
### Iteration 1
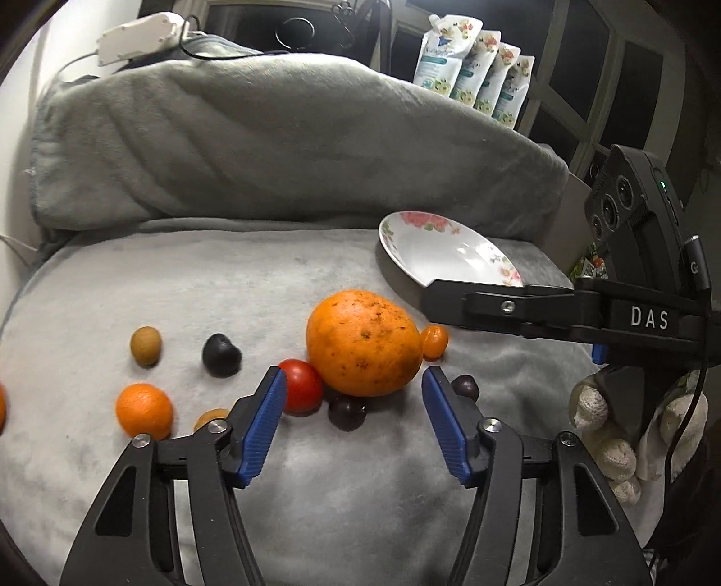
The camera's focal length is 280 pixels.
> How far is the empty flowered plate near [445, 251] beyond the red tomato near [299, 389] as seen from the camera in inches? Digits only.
7.4
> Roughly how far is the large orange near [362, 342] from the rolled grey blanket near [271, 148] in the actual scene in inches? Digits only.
8.4
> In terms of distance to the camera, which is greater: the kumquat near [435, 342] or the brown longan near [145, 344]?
kumquat
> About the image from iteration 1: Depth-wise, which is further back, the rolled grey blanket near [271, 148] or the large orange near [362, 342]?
rolled grey blanket

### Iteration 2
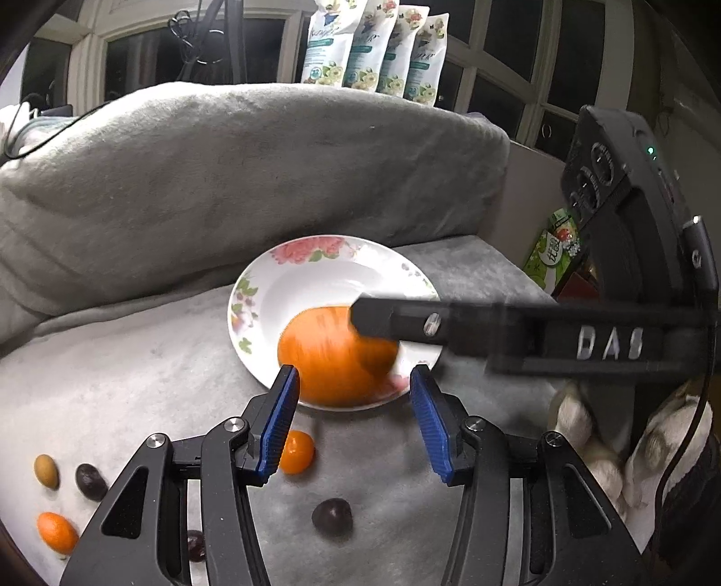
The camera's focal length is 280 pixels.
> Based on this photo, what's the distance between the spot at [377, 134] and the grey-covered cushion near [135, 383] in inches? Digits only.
12.6
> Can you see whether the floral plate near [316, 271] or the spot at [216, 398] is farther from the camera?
floral plate near [316, 271]

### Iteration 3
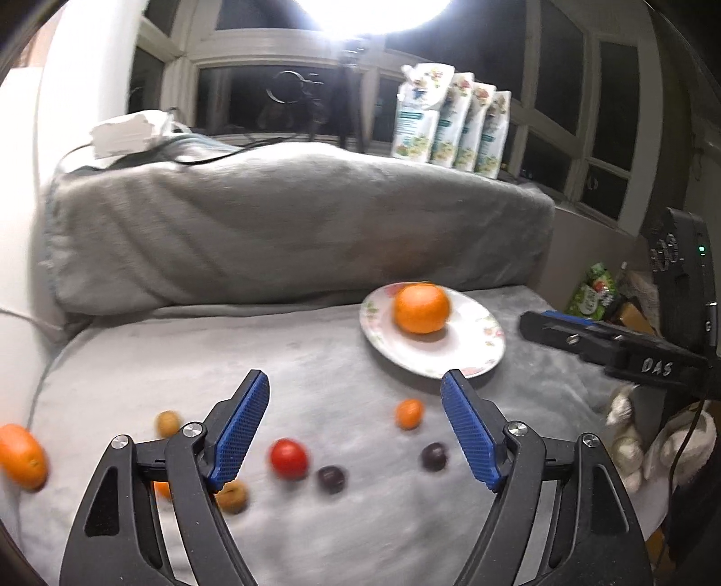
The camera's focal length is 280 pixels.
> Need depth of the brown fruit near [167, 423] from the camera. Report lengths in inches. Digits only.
7.0
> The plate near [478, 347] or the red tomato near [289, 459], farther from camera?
plate
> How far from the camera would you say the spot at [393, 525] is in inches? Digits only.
6.0

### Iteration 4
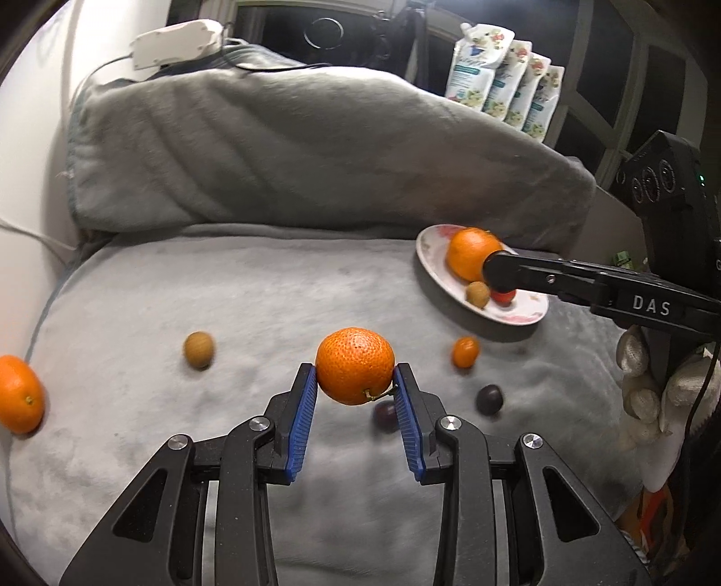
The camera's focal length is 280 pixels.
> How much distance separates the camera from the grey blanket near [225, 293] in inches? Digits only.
9.3
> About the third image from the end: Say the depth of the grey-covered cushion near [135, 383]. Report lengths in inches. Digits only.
6.5
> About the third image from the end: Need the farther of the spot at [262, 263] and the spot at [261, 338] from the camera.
spot at [262, 263]
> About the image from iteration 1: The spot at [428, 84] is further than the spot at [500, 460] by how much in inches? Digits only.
13.3
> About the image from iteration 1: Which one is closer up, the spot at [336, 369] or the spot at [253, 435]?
spot at [253, 435]
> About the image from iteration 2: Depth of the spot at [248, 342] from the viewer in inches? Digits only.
7.4
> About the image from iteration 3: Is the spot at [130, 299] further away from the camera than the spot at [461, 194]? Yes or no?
No.
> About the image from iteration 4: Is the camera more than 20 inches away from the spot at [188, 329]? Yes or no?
No.
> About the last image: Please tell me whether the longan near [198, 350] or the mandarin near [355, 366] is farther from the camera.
longan
